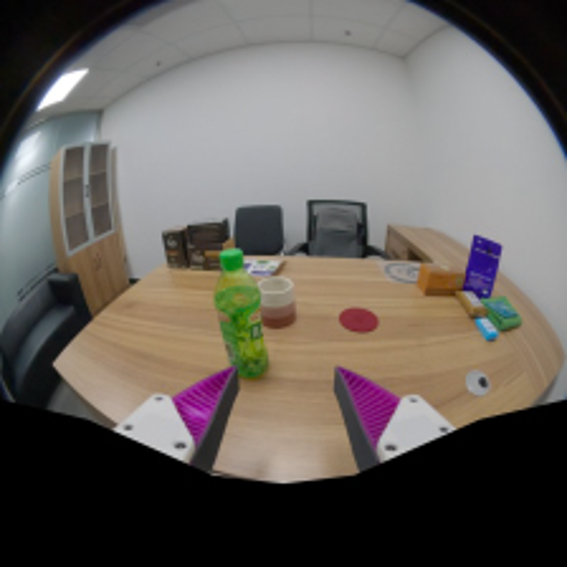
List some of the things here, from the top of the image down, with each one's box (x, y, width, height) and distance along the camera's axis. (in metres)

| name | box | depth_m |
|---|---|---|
| black office chair | [289, 200, 98, 58] | 1.326 |
| black office chair | [233, 205, 51, 51] | 1.602 |
| dark brown box | [187, 218, 43, 28] | 0.666 |
| dark brown box | [162, 225, 28, 43] | 0.699 |
| green plastic bottle | [215, 248, 53, 129] | 0.272 |
| orange box | [418, 263, 48, 33] | 0.504 |
| white and brown cup | [258, 276, 38, 53] | 0.483 |
| red round coaster | [339, 309, 41, 23] | 0.450 |

